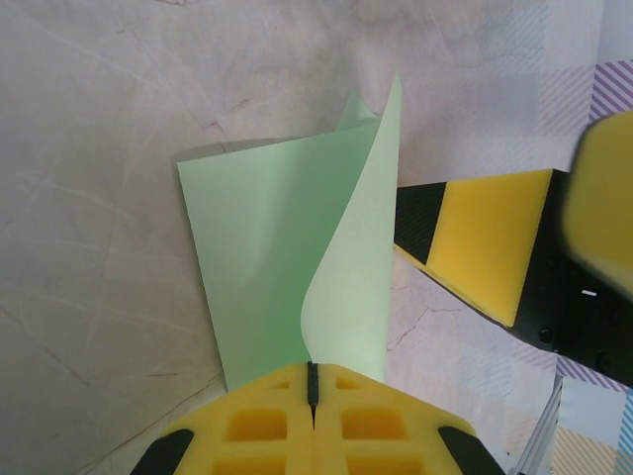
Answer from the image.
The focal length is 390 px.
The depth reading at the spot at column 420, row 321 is 0.178m.
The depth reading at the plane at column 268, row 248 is 0.098m.
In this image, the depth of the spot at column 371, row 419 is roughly 0.070m.
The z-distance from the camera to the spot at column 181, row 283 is 0.085m.
